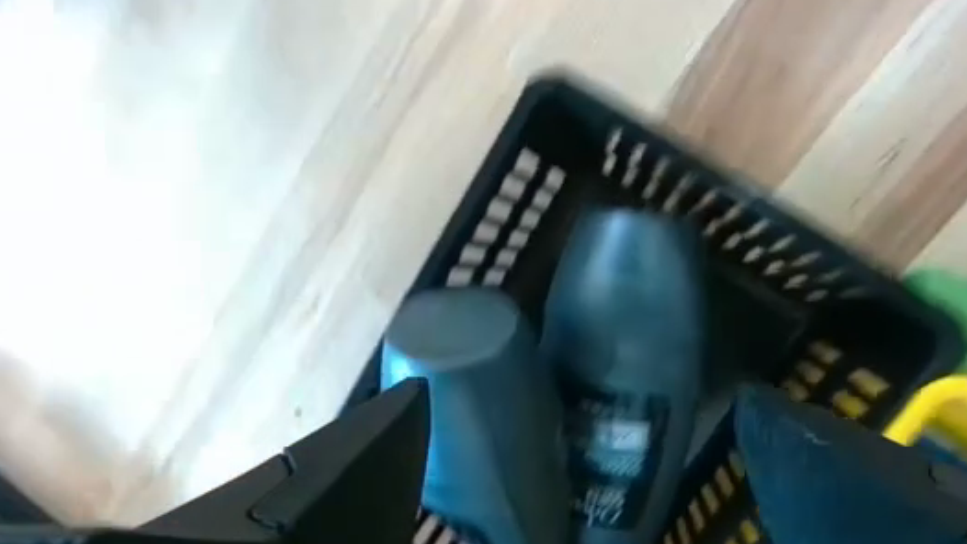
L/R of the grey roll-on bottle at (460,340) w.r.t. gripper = left
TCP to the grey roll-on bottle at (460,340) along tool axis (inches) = 0.9
